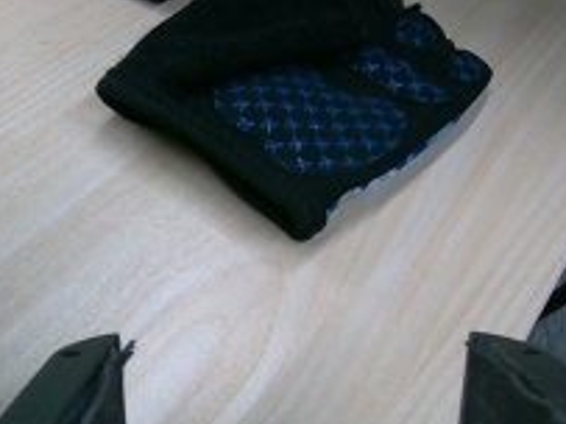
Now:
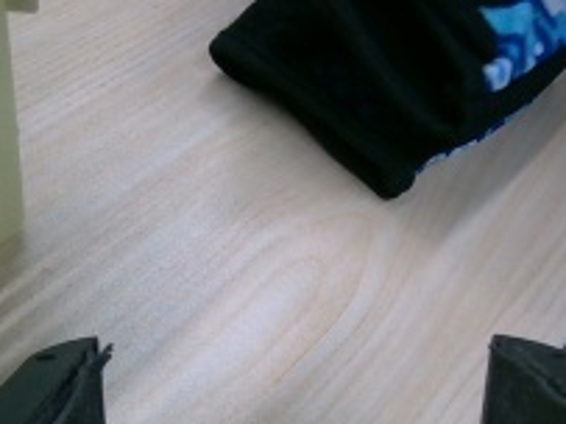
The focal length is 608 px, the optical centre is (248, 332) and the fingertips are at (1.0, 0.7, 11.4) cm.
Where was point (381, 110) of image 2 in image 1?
[286, 145]
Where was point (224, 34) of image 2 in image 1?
[112, 74]
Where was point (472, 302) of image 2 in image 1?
[397, 350]
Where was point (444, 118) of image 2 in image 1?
[358, 149]
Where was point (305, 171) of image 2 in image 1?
[209, 216]
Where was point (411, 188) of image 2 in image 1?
[324, 227]
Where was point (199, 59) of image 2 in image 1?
[91, 100]
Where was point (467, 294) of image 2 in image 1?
[390, 341]
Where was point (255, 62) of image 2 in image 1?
[146, 103]
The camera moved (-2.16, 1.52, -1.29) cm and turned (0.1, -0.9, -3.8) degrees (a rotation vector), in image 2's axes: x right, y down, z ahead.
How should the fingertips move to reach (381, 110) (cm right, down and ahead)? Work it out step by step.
Same point in image 1: (286, 145)
Lens distortion: small
Without the rotation = (286, 145) rotated by (-0.1, 0.9, 3.8) degrees = (308, 149)
Shift in x = 308 - 381 = -73 px
Pixels from centre = 308 - 248 = 60 px
Depth = (focal length * move right - pixels from centre * move ahead) / shift = (608 * (-2.16) - 60 * (-1.29)) / (-73) = (-1313.28 - (-77.4)) / (-73) = -1235.88 / (-73) = 16.9 cm
Right of the camera = (x - centre x) * depth / focal length = (381 - 248) * 16.9 / 608 = 3.7 cm
Down from the camera = (y - centre y) * depth / focal length = (110 - 332) * 16.9 / 608 = -6.2 cm
From the fingertips = (right, down, depth) - fingertips = (3.7, -6.2, 16.9) - (1.0, 0.7, 11.4) = (2.7, -6.9, 5.5) cm
Between the fingers? no
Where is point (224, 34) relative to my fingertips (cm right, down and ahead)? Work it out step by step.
Same point in image 1: (112, 74)
Lens distortion: small
Without the rotation = (112, 74) rotated by (-0.1, 0.9, 3.8) degrees = (139, 68)
Shift in x = 139 - 224 = -85 px
Pixels from centre = 139 - 248 = -109 px
Depth = (focal length * move right - pixels from centre * move ahead) / shift = (608 * (-2.16) - (-109) * (-1.29)) / (-85) = (-1313.28 - 140.61) / (-85) = -1453.89 / (-85) = 17.1 cm
Right of the camera = (x - centre x) * depth / focal length = (224 - 248) * 17.1 / 608 = -0.7 cm
Down from the camera = (y - centre y) * depth / focal length = (34 - 332) * 17.1 / 608 = -8.4 cm
From the fingertips = (right, down, depth) - fingertips = (-0.7, -8.4, 17.1) - (1.0, 0.7, 11.4) = (-1.7, -9.1, 5.7) cm
Between the fingers? no
